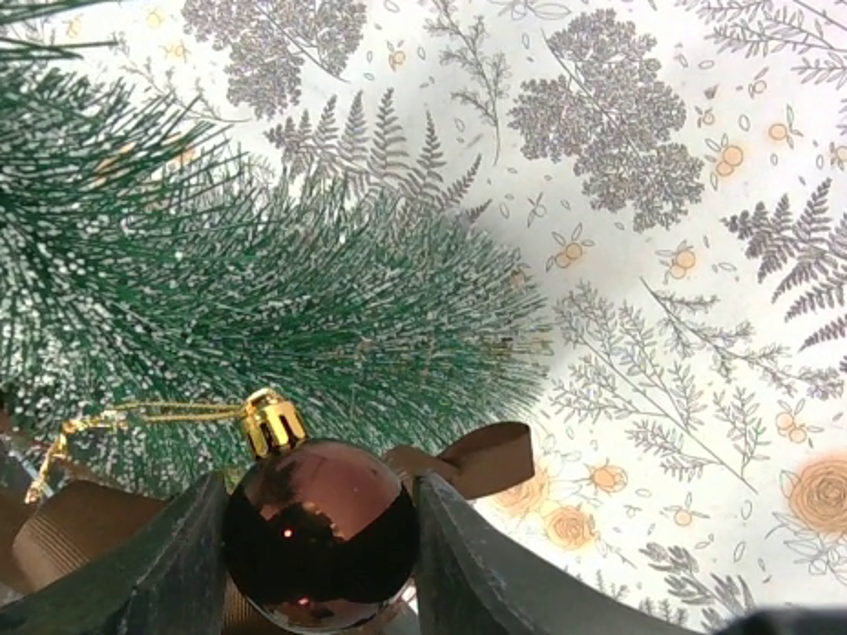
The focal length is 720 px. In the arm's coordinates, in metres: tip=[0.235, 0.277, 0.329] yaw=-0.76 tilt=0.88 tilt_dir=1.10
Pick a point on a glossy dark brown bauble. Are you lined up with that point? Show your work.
Glossy dark brown bauble: at (320, 519)
Where the gripper would land if lowered straight down: (316, 491)
Gap right in the image: about 0.007 m
Gap up in the image: about -0.002 m
Image right, in the arm's axes = (cos(yaw), sin(yaw)) = (cos(-0.76), sin(-0.76)) = (0.725, -0.689)
Image up, in the arm's axes = (-sin(yaw), cos(yaw)) = (0.689, 0.725)
Move = gap right * image right + gap up * image up = 0.007 * (0.725, -0.689) + (-0.002) * (0.689, 0.725) = (0.004, -0.006) m
Target = tip + move = (0.235, 0.277) + (0.004, -0.006) = (0.239, 0.271) m
Distance to move = sqrt(0.004^2 + (-0.006)^2) = 0.007 m
Lined up (within 0.02 m)? 0.007 < 0.02, so yes
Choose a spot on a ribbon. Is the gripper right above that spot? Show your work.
Ribbon: at (19, 544)
Where the gripper would land if lowered straight down: (316, 491)
Gap right in the image: about -0.067 m
Gap up in the image: about -0.012 m
Image right, in the arm's axes = (cos(yaw), sin(yaw)) = (cos(-0.76), sin(-0.76)) = (0.725, -0.689)
Image up, in the arm's axes = (-sin(yaw), cos(yaw)) = (0.689, 0.725)
Move = gap right * image right + gap up * image up = -0.067 * (0.725, -0.689) + (-0.012) * (0.689, 0.725) = (-0.057, 0.037) m
Target = tip + move = (0.235, 0.277) + (-0.057, 0.037) = (0.178, 0.314) m
Distance to move = sqrt((-0.057)^2 + 0.037^2) = 0.068 m
Lined up (within 0.02 m)? 0.068 >= 0.02, so no
